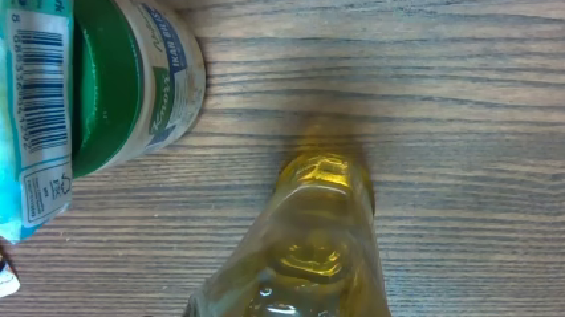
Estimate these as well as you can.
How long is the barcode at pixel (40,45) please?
3.1 cm or so.
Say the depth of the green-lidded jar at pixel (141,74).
Roughly 12.7 cm from the viewpoint.
